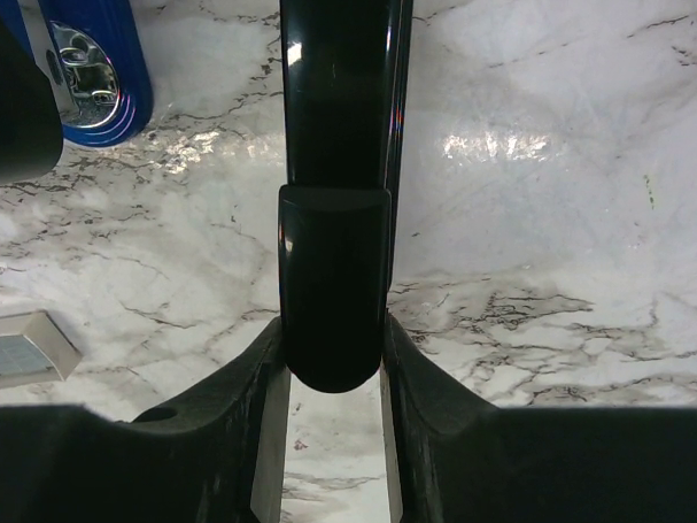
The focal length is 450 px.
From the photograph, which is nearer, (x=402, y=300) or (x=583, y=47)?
(x=583, y=47)

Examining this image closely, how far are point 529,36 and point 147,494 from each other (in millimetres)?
134

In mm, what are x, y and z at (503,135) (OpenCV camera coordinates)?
(47, -38, 136)

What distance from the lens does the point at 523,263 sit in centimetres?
16.0

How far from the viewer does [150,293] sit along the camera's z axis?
0.182 m

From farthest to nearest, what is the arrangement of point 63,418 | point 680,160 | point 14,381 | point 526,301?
point 14,381 > point 526,301 > point 680,160 > point 63,418

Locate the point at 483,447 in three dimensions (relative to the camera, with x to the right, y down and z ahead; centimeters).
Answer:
(1.0, 1.4, 3.3)

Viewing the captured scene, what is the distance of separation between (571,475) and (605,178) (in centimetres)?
13.5

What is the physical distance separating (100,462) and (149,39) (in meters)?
0.128

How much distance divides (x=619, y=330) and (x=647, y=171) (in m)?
0.067

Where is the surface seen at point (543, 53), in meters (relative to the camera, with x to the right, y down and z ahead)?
(0.054, -0.057, 0.122)

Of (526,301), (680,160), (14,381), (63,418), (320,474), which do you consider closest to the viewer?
(63,418)

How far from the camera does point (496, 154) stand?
13.9cm

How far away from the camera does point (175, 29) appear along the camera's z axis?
12.6 centimetres

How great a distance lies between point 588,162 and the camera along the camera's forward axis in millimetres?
138

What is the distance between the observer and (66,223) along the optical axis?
0.543 feet

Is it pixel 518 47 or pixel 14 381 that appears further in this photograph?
pixel 14 381

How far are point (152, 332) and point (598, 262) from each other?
0.179m

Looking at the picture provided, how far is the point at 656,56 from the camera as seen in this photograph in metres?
0.121

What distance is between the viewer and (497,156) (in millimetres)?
139

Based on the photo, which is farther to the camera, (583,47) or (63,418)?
(583,47)

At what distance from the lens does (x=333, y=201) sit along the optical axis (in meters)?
0.112

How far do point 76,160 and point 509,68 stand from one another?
0.459 feet
